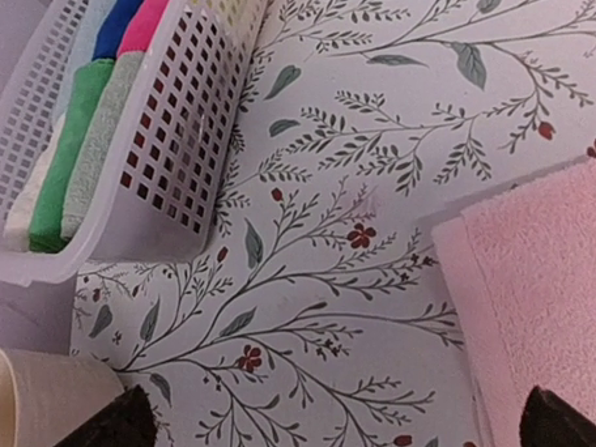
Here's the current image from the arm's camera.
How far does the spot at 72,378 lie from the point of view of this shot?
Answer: 25.0 cm from the camera.
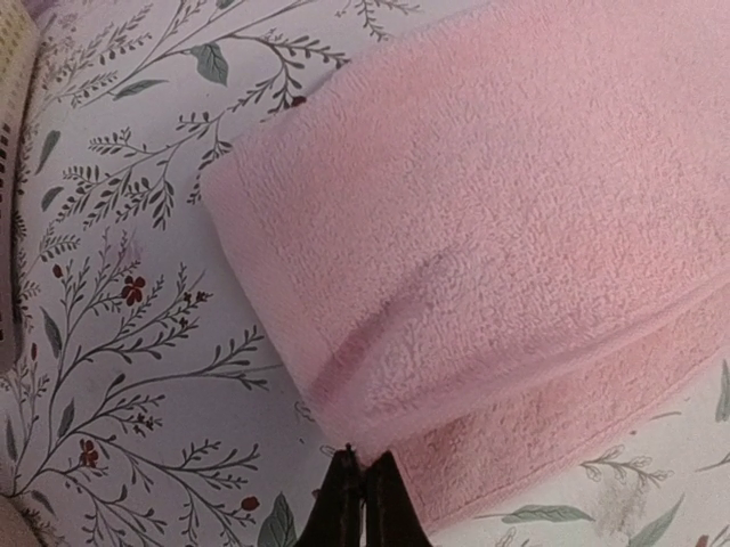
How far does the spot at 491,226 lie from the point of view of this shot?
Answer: 12.2 cm from the camera.
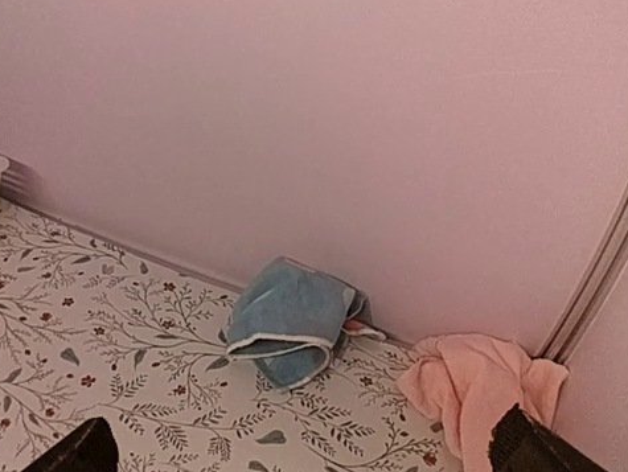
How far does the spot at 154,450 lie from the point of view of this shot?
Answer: 40.1 cm from the camera.
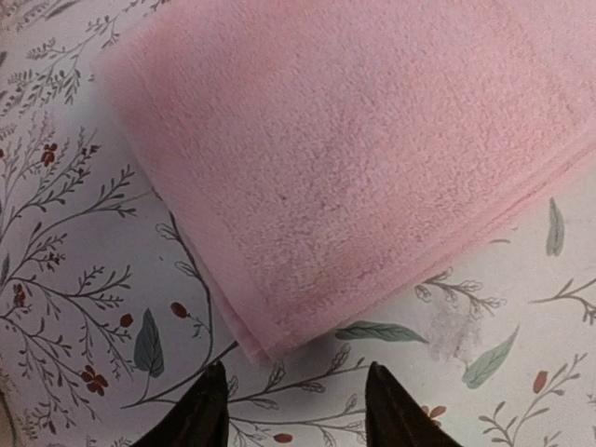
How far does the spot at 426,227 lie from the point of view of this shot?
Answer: 10.9 cm from the camera.
